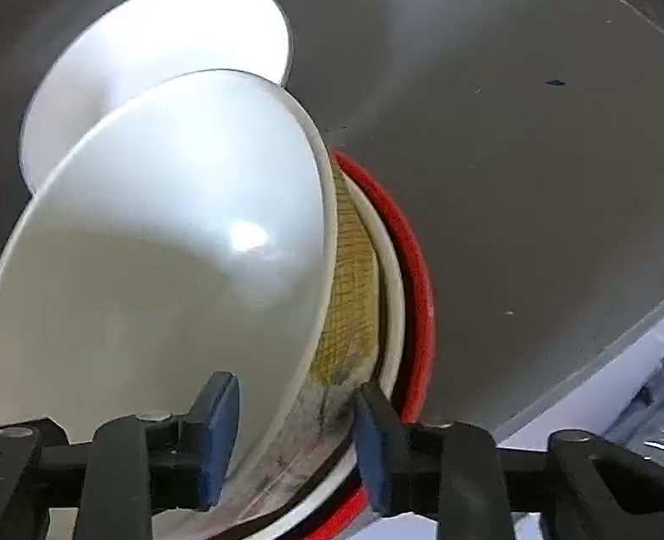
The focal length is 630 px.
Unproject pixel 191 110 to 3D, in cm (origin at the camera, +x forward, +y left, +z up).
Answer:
(18.5, 4.3, 4.8)

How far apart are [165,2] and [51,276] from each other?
0.238 meters

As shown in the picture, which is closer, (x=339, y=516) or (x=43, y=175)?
(x=339, y=516)

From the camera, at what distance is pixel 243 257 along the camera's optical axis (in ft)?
0.653

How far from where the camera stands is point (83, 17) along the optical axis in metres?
0.435

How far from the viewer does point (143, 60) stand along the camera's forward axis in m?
0.374

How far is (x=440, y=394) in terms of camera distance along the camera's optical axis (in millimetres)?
250

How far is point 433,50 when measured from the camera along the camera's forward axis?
0.325 meters

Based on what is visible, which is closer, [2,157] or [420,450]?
[420,450]

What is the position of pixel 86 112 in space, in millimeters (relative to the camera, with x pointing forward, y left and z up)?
(364, 152, 97)

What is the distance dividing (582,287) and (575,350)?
0.028 metres

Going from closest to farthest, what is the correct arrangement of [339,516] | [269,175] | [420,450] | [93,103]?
[420,450]
[339,516]
[269,175]
[93,103]

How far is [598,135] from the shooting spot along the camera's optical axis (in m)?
0.277

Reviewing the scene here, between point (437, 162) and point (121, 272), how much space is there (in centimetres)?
16.0

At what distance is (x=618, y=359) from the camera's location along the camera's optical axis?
26.7 cm

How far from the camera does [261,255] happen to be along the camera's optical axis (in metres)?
0.195

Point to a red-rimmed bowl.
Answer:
[418, 291]

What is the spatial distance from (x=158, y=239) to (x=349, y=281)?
97mm
